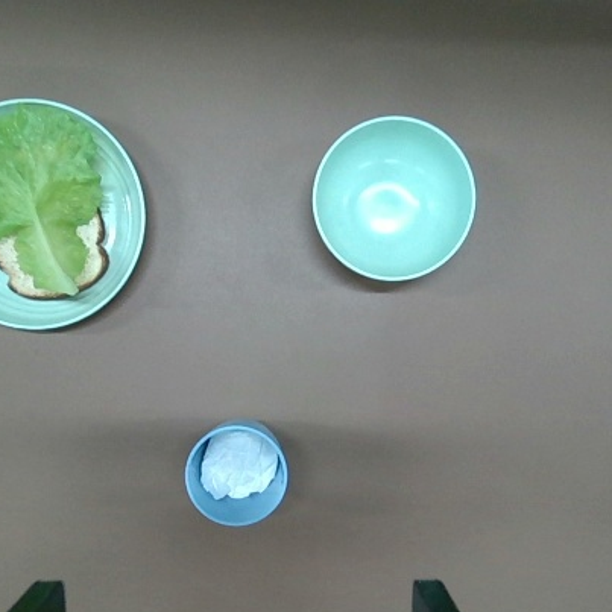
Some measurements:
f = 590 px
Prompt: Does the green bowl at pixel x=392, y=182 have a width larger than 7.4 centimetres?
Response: yes

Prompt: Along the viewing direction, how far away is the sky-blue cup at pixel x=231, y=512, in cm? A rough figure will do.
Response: 49 centimetres

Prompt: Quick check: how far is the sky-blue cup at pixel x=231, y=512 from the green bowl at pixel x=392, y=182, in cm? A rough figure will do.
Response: 32 centimetres

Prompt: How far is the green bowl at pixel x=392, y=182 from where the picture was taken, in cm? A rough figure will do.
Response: 53 centimetres

